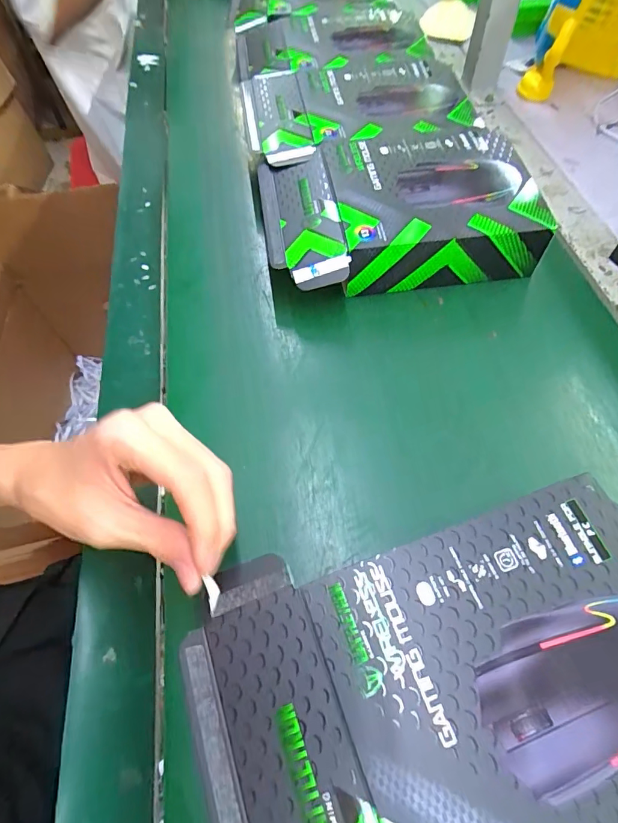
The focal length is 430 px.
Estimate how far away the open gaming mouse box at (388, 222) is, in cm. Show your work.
Endpoints: (264, 239), (547, 205)
Physical size ~ 27.8 cm
Size in the image = sqrt((547 - 264)**2 + (239 - 205)**2) = 285 px
Distance from the camera = focal length * physical size / size in the image = 430 * 27.8 / 285 = 41.9 cm
